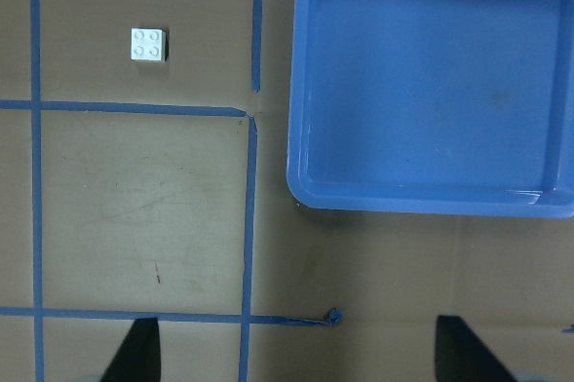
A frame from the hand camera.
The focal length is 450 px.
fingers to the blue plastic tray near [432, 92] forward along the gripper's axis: 356 mm.
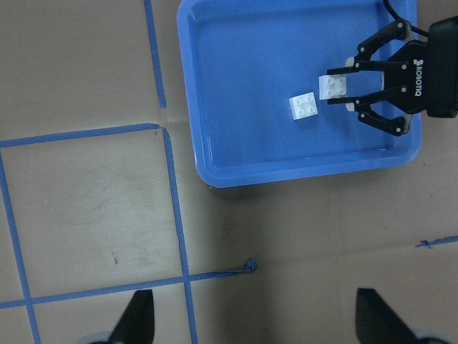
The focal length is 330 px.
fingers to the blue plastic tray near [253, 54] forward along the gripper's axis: 348 mm.
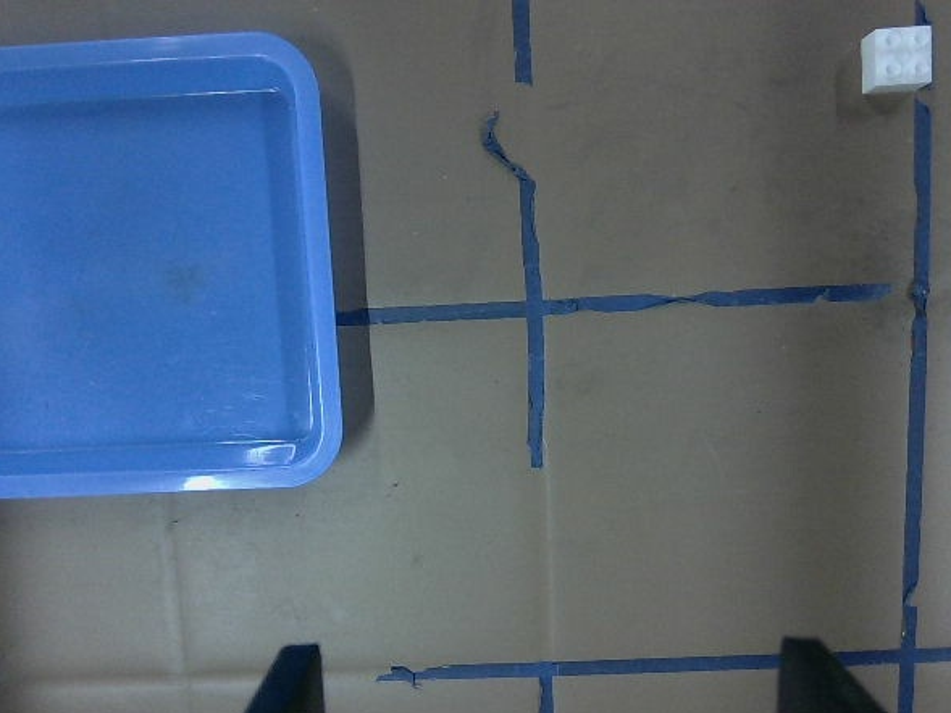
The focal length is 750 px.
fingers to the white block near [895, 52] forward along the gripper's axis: 292 mm.
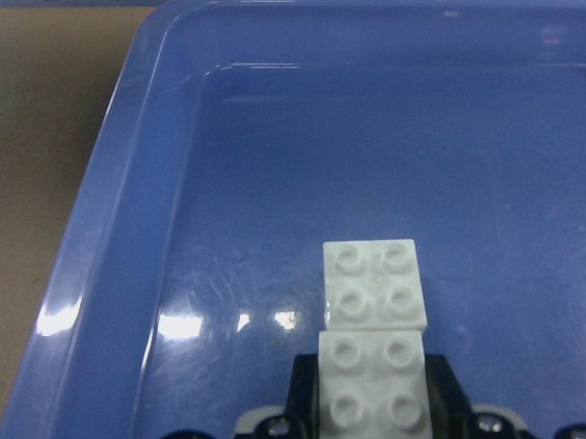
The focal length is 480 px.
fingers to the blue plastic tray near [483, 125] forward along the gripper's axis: 80 mm.
